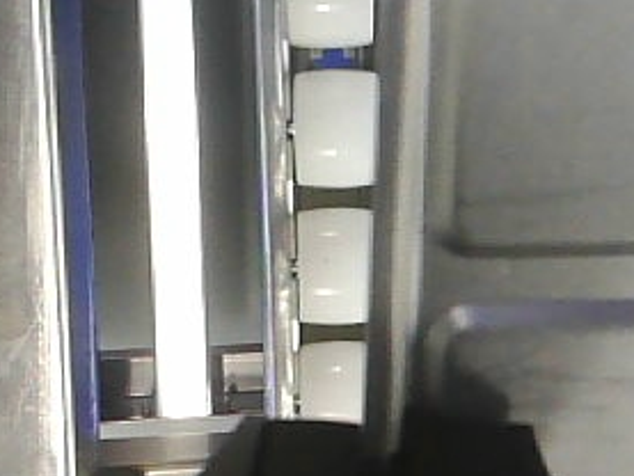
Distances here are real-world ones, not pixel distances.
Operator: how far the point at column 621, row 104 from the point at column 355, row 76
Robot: about 178 mm
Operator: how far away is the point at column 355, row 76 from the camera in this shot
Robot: about 289 mm
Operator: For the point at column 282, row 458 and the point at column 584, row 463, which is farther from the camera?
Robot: the point at column 584, row 463
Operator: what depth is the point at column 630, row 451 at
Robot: about 126 mm
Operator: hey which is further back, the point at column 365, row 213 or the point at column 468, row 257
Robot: the point at column 365, row 213
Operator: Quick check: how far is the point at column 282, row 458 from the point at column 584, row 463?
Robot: about 40 mm
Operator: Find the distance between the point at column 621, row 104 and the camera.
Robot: about 114 mm
